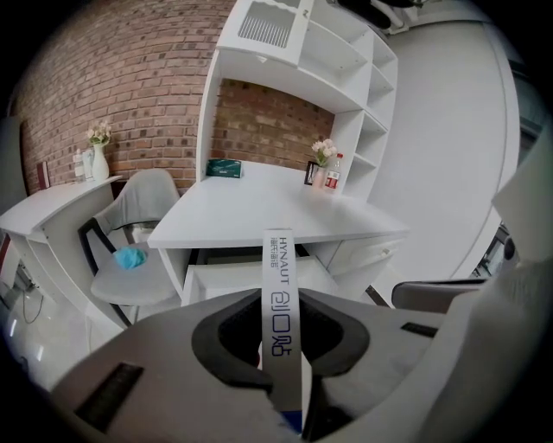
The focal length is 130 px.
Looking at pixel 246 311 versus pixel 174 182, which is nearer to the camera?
pixel 246 311

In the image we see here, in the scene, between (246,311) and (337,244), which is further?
(337,244)

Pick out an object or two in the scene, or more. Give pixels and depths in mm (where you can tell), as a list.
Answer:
- grey chair (152, 197)
- green box (225, 167): 555 mm
- open drawer (232, 279): 300 mm
- white desk (259, 212): 293 mm

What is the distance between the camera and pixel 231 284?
30.6 centimetres

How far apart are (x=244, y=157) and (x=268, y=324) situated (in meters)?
0.811

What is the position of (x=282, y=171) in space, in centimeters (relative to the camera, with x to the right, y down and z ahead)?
(3.7, -29.9, 76.2)

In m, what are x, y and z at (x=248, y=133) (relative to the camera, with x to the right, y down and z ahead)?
(-0.164, -0.503, 0.659)

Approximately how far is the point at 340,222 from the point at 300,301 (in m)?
0.303

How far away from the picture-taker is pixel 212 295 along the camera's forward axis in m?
0.279

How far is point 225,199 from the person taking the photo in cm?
32.6

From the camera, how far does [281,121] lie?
2.220 feet

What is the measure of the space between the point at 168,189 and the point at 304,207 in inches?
25.45

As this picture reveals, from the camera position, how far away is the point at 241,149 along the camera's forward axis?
691 millimetres

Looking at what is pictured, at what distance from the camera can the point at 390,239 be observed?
1.355 feet

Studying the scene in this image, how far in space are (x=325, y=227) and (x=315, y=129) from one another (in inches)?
31.95

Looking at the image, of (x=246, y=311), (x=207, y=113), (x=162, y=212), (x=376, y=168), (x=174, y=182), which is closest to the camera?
(x=246, y=311)

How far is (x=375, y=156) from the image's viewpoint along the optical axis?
69.9cm

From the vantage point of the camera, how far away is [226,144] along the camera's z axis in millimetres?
652
